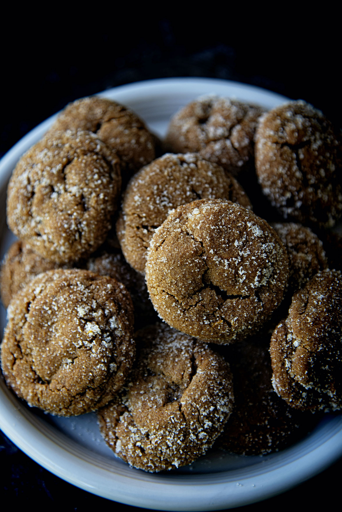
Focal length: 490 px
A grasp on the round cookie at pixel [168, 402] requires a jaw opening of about 2.4 inches.
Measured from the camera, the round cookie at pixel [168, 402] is 8.3 inches away.
